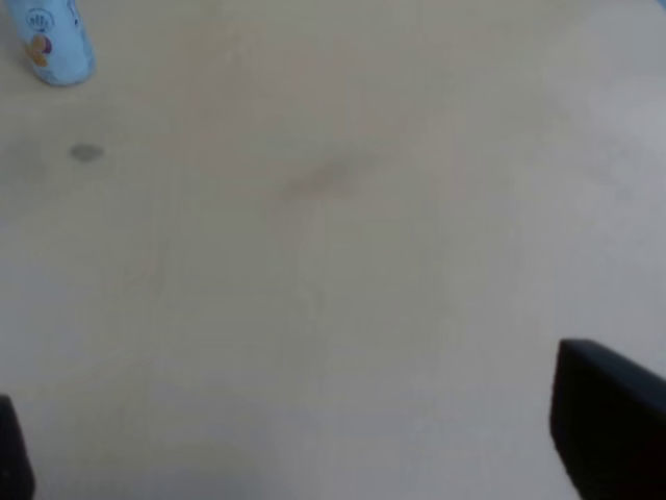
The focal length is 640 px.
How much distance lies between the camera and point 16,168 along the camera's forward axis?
44.2 centimetres

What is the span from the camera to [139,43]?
1.686ft

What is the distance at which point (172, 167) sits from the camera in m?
0.448

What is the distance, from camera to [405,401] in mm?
367

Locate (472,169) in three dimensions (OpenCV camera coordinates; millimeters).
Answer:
(97, -68, 463)

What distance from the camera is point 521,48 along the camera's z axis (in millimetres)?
535

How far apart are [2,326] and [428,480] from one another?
262 millimetres

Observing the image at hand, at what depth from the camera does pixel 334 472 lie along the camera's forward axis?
343mm

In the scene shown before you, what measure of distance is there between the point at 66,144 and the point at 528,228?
327 mm

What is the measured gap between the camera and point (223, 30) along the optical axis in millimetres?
527

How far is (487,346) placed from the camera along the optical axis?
0.388 metres

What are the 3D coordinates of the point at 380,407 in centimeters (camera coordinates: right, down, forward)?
(2.3, 8.2, 36.4)

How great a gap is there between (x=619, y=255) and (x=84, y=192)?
359mm

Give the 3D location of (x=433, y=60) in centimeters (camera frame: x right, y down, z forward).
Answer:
(7.7, -16.5, 52.4)

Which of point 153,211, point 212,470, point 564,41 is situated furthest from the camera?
point 564,41

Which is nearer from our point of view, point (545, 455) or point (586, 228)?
point (545, 455)

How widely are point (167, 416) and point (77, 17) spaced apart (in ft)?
0.921

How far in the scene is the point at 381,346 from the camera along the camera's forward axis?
385mm

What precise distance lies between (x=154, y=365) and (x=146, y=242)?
86mm

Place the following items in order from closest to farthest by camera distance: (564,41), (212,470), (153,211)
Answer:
1. (212,470)
2. (153,211)
3. (564,41)

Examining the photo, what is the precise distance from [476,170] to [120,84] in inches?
10.81

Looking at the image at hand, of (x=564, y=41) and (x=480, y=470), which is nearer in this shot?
(x=480, y=470)
